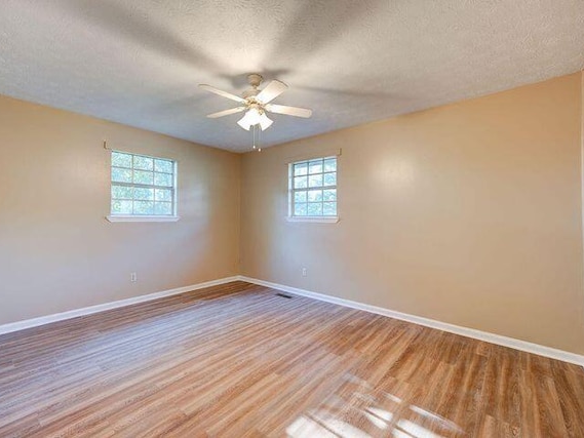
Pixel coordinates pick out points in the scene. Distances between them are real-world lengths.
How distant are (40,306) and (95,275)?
2.08 ft

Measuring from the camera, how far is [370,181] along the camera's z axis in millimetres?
3874

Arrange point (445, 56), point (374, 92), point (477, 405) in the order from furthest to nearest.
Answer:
point (374, 92) → point (445, 56) → point (477, 405)

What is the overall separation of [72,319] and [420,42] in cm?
469

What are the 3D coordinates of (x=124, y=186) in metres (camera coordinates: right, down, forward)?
(-2.51, -0.49, 4.00)

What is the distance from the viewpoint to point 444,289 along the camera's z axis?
10.7 ft

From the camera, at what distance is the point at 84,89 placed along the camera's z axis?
2787 mm

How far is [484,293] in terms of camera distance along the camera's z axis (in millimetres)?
2989

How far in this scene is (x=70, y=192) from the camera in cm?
339

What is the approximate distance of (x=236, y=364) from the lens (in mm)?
2381

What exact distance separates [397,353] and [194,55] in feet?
10.6

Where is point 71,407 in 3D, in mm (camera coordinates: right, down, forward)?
(-1499, 1281, 1801)

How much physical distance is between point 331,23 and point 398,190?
7.51ft

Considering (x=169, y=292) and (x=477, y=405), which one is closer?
(x=477, y=405)

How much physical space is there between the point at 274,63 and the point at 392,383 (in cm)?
280

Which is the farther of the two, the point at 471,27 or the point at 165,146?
the point at 165,146

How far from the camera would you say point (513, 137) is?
2.83 meters

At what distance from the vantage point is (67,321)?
3251 millimetres

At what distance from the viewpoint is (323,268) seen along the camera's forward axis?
14.2ft

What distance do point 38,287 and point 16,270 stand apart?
0.30 m

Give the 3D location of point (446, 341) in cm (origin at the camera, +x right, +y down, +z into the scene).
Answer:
(164, 130, 294)

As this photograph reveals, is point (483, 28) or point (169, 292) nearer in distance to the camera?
point (483, 28)

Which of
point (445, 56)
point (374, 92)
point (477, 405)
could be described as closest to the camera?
point (477, 405)
